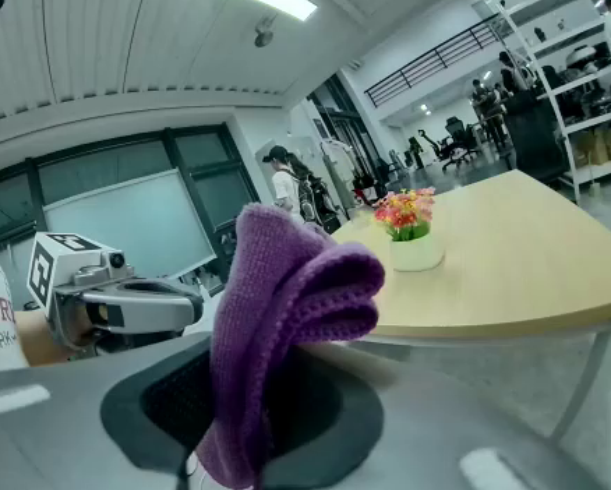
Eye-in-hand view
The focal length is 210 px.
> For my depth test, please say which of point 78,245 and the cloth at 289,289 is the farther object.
point 78,245
